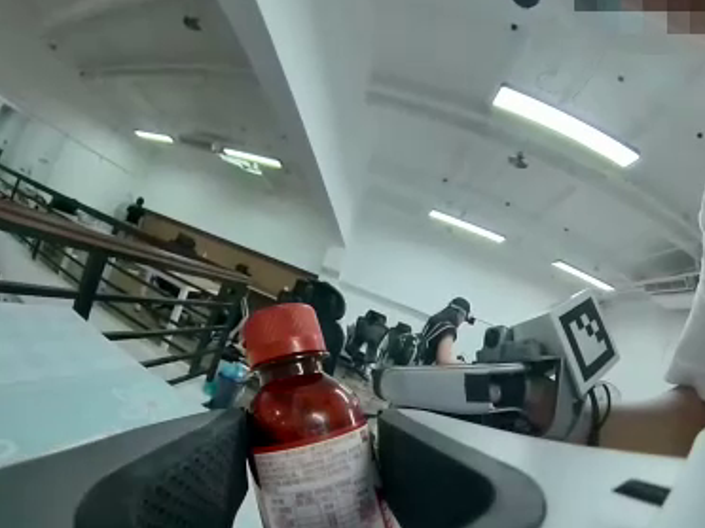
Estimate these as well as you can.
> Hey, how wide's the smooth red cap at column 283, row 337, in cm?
1.8 cm
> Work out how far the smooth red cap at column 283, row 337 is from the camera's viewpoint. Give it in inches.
3.8 in
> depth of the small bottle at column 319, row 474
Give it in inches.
3.1 in
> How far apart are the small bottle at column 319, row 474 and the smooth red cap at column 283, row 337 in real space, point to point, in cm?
4.6 cm
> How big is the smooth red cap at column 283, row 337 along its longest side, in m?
0.029 m
